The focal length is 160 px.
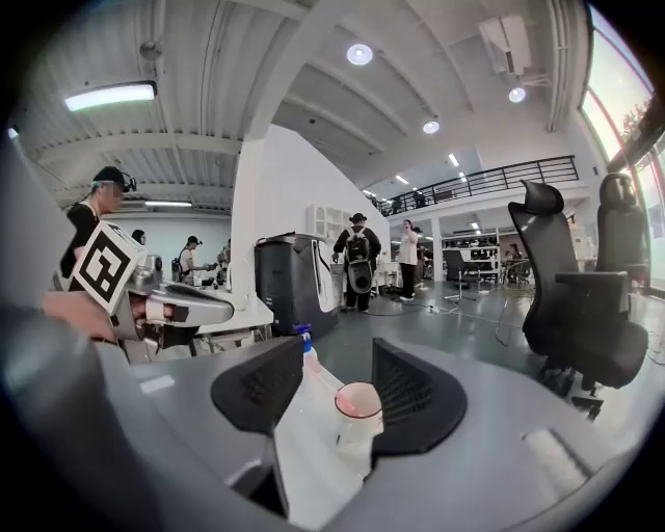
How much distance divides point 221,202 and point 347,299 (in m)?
3.72

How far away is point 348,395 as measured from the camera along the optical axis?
0.653 feet

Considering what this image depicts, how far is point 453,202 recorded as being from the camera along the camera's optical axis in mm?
4339

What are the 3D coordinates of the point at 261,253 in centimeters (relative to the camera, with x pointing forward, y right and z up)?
(147.3, -73.9, 8.8)

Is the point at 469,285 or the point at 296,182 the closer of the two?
the point at 296,182

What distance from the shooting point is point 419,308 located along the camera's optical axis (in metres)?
2.32

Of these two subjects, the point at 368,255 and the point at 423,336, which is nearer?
the point at 423,336

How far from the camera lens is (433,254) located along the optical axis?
5.10 metres

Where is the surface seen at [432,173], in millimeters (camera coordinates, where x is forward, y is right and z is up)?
(5638, 4207, 3856)

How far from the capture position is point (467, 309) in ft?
6.45

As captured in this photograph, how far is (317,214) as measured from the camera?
2801mm

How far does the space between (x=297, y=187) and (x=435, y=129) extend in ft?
15.21

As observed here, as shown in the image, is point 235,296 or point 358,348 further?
point 358,348

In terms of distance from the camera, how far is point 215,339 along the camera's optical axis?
2.203 ft

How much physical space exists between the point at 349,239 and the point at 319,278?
2.990ft

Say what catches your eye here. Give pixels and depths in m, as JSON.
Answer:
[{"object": "cup", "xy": [357, 401], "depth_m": 0.183}]

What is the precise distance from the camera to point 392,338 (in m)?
1.44

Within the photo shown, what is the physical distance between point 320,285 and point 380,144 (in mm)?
7016
